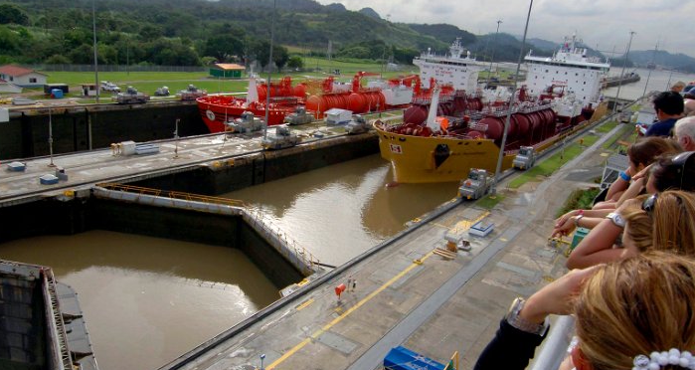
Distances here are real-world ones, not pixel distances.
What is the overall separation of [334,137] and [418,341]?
25.5m

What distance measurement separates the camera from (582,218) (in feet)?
15.7

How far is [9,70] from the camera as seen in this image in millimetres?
43695

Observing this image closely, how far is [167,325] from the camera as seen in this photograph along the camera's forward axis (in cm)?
1525

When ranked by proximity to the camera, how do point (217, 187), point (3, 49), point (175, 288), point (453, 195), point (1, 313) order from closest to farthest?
1. point (1, 313)
2. point (175, 288)
3. point (217, 187)
4. point (453, 195)
5. point (3, 49)

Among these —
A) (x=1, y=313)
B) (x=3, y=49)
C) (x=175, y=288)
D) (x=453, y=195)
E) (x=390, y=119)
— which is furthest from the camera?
(x=3, y=49)

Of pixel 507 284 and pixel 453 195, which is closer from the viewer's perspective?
pixel 507 284

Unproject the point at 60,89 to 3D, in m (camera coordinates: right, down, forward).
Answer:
(-24.16, -8.10, 40.86)

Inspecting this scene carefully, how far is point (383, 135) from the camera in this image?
30888mm

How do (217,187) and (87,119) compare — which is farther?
(87,119)

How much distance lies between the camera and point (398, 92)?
56415 mm

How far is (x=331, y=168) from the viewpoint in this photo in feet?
117

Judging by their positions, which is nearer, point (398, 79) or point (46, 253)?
point (46, 253)

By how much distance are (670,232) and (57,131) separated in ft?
122

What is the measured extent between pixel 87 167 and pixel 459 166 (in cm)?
2123

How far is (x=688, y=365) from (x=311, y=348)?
35.2 feet

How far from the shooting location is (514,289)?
15521 millimetres

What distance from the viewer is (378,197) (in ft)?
100

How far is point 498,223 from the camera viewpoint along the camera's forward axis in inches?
839

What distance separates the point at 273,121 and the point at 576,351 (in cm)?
3974

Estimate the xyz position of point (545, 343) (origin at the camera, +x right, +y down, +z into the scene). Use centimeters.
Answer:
(83, 67, 223)

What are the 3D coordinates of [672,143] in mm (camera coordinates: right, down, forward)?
(2855, -361, 4825)

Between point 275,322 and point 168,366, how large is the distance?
114 inches
